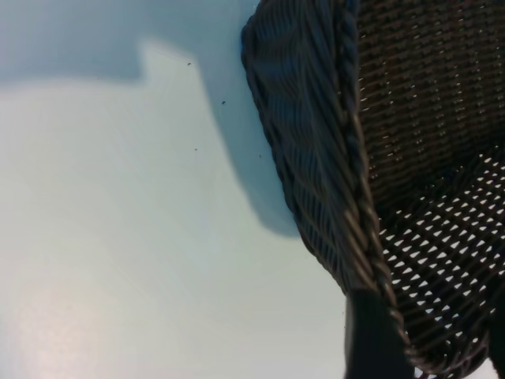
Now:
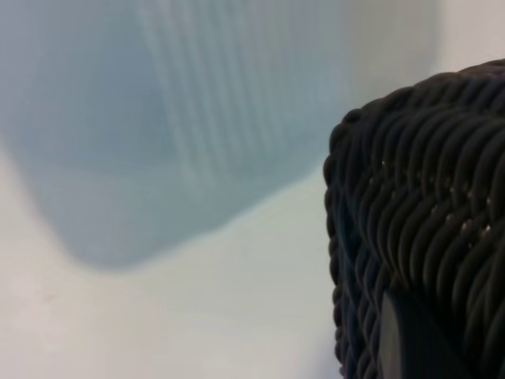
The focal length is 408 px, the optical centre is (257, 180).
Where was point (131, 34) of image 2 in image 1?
out of view
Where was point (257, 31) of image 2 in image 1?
out of view
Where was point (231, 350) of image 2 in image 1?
[319, 284]
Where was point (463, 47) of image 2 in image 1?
out of view
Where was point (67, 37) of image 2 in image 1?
out of view
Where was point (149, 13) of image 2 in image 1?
out of view
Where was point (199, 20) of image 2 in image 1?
out of view
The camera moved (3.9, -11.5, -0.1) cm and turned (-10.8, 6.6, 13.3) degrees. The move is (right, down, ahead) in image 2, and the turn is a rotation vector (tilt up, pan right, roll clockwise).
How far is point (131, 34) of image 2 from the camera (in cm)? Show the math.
In image 1: out of view, so can't triangulate
Depth ≈ 20.3 cm
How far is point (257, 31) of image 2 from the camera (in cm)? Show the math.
In image 1: out of view, so can't triangulate
Depth ≈ 25.6 cm
